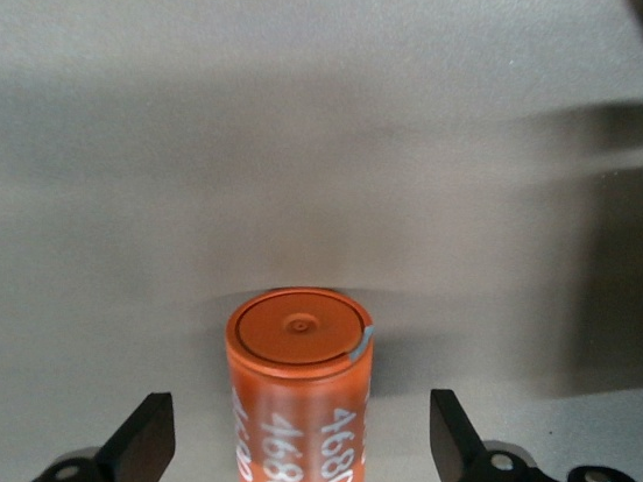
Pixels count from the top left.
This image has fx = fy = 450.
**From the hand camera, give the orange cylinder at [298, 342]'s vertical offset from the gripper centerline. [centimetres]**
3.2 up

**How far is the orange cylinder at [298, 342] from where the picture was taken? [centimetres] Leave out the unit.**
13.2

